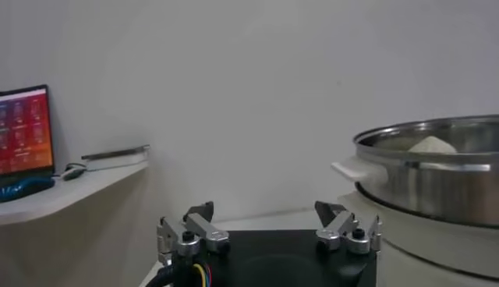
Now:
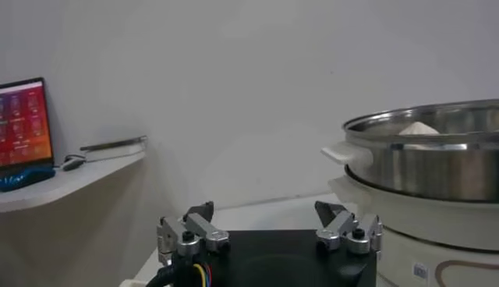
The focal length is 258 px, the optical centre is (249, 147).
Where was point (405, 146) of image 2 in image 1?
[422, 164]
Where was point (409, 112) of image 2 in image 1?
[423, 125]
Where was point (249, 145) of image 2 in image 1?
[253, 156]
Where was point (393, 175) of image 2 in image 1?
[408, 195]
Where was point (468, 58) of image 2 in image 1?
[480, 69]
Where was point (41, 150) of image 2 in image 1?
[42, 157]
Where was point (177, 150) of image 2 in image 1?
[180, 159]
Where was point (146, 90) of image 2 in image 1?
[150, 99]
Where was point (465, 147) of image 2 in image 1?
[488, 167]
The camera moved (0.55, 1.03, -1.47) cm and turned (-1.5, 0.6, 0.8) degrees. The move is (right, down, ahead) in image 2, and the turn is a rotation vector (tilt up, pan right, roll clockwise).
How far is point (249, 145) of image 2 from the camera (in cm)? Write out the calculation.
Same point in image 1: (253, 156)
Lens distortion: small
With the camera's turn undone = (253, 156) rotated by (1.5, -0.6, -0.8) degrees = (250, 149)
Disparity in y = 149 - 145 = 4 px, too small to triangulate
Depth ~ 70.7 cm
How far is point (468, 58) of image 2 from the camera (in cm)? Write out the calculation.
Same point in image 1: (480, 69)
Lens distortion: small
With the camera's turn undone = (480, 69) rotated by (1.5, -0.6, -0.8) degrees = (476, 59)
Disparity in x = 476 - 468 = 8 px, too small to triangulate
Depth ~ 63.9 cm
